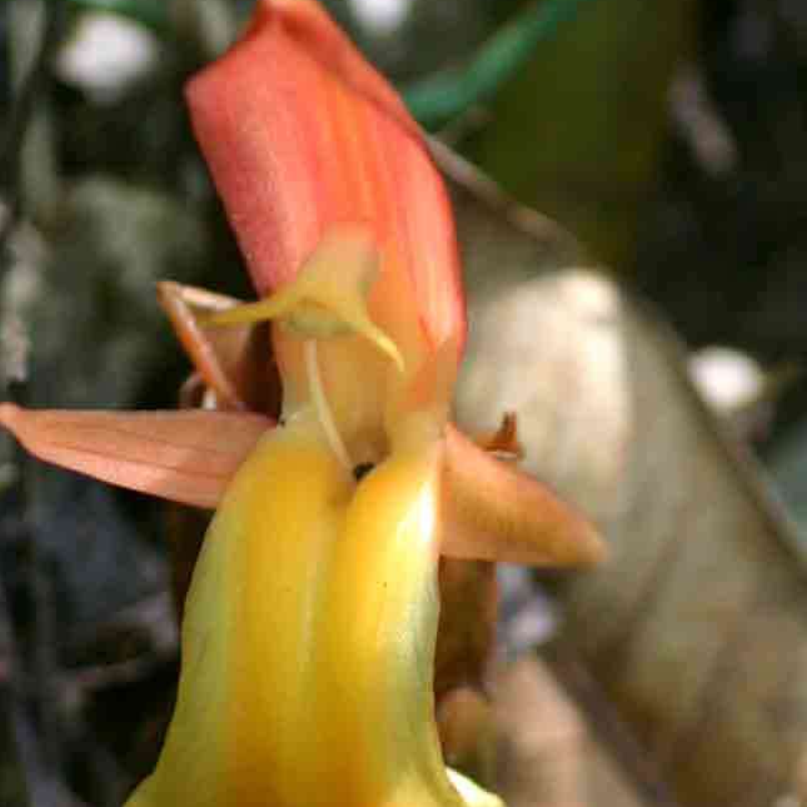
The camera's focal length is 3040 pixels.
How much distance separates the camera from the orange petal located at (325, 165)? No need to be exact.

Approx. 25 centimeters.

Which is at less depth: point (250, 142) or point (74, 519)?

Point (250, 142).

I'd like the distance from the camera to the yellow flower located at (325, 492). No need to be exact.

Approx. 25 centimeters.

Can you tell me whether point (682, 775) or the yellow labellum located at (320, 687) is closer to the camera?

The yellow labellum located at (320, 687).

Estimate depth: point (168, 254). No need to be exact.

Approx. 40 centimeters.

